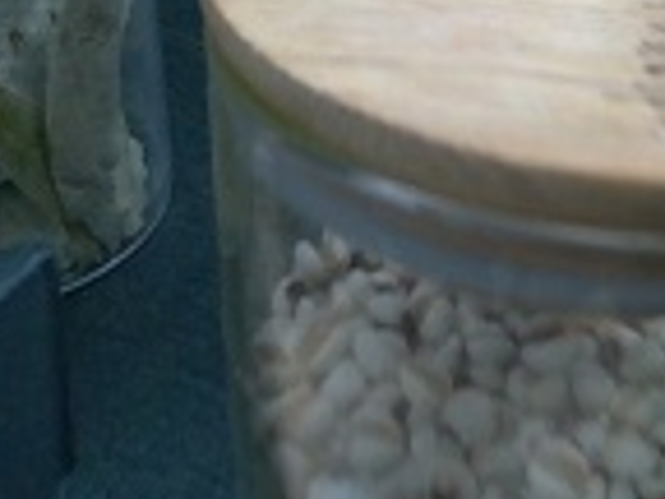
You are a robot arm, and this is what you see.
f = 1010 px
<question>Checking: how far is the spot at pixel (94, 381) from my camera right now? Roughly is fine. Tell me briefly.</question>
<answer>Depth: 6 inches.</answer>
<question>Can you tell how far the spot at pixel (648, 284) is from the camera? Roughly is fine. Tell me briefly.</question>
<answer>Maybe 3 inches.</answer>
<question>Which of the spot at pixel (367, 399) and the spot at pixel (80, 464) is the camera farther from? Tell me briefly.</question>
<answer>The spot at pixel (80, 464) is more distant.</answer>
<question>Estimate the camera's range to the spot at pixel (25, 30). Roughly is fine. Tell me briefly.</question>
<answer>It's roughly 6 inches from the lens.</answer>
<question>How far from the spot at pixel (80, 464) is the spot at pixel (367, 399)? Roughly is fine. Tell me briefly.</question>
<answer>About 3 inches.</answer>
